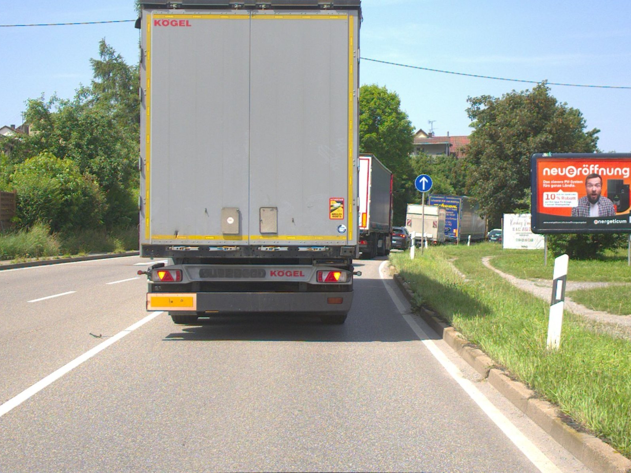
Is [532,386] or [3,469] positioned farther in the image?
[532,386]

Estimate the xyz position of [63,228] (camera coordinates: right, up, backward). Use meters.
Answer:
(-8.56, 0.28, -45.91)

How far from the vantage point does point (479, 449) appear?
28.8 ft

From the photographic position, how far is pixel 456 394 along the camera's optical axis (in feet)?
37.3

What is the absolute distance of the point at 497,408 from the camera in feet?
34.6

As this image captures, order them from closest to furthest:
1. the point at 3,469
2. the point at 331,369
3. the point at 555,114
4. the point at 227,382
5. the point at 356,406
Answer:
the point at 3,469 → the point at 356,406 → the point at 227,382 → the point at 331,369 → the point at 555,114

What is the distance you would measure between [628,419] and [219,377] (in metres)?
4.74

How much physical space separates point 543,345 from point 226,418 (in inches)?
162

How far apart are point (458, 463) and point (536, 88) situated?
210 feet

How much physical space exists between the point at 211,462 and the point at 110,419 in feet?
6.72

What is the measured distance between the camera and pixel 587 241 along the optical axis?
54138 millimetres

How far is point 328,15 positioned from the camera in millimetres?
15353

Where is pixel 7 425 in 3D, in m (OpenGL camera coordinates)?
(-2.17, -1.32, -9.51)

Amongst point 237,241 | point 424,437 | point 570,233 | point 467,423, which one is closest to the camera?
point 424,437

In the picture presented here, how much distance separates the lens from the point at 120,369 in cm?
1299

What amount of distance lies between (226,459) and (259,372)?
4.53m

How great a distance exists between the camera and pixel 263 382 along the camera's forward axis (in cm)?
1200

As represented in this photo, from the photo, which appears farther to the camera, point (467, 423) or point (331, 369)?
point (331, 369)

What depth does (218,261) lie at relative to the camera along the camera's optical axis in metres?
17.7

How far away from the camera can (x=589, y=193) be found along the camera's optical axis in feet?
158

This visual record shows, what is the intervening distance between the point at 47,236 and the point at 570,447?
34.6 meters

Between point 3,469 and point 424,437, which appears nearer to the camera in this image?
point 3,469

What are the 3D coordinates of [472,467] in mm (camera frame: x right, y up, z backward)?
(948, -1386, -8166)
